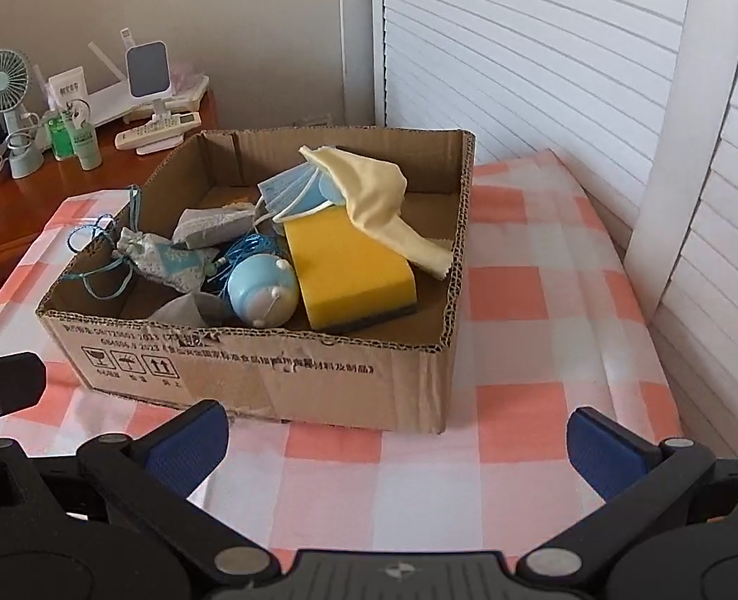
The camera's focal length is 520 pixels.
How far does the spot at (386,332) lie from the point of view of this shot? About 33.6 cm.
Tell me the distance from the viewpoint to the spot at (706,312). About 33.6 cm.
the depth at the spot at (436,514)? About 26.4 cm.
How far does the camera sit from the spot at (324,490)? About 28.1 cm.
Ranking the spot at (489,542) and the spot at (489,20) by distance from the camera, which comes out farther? The spot at (489,20).
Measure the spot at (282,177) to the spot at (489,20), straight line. About 36.1 cm.
